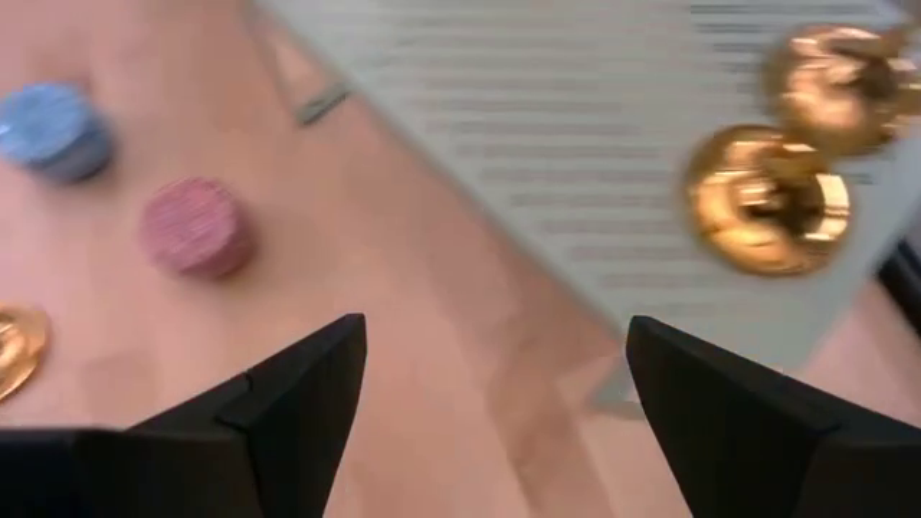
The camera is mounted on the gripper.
Measured from the gripper fingertips, where does the gold cup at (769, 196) sit? Use inches and the camera axes x right, y down, z forward, and give x, y, z.
[4.5, -1.7, 3.1]
